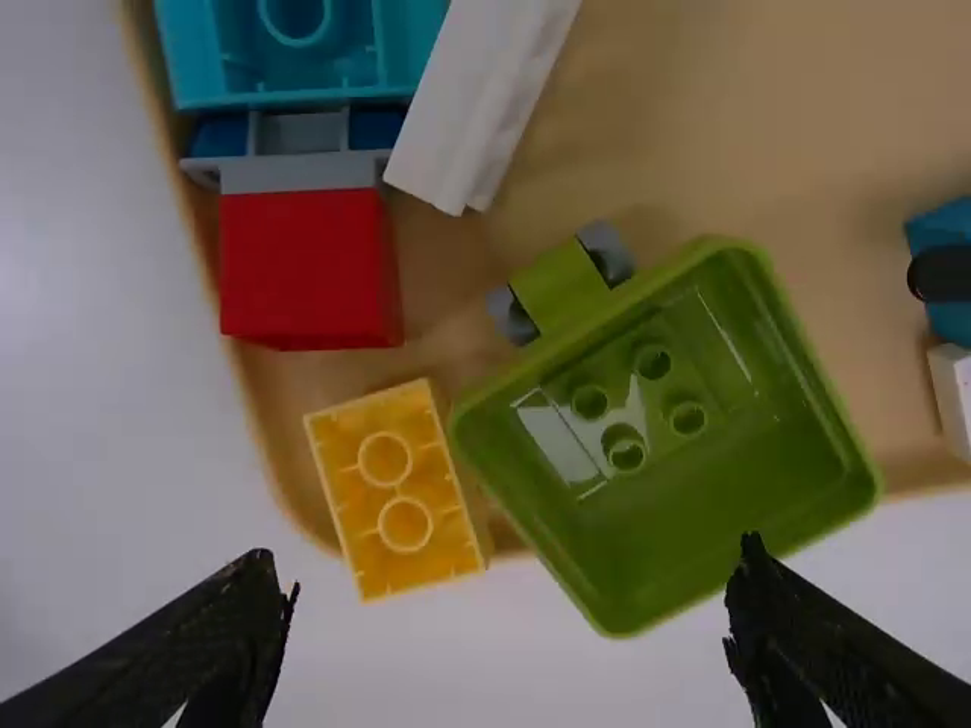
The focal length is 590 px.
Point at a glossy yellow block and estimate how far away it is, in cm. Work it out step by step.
Location: (410, 534)
Endpoints: (367, 395), (426, 582)
Size in pixels = √((426 − 367)² + (582 − 395)²) = 196 px
True size ≈ 4.6 cm
Distance from the camera = focal length × true size ÷ size in pixels = 590 × 4.6 ÷ 196 = 13.8 cm
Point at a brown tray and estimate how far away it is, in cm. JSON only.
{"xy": [797, 128], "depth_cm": 13.7}
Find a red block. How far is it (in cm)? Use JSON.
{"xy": [308, 279], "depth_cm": 12.0}
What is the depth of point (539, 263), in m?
0.131
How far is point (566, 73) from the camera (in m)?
0.134
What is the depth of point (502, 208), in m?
0.143
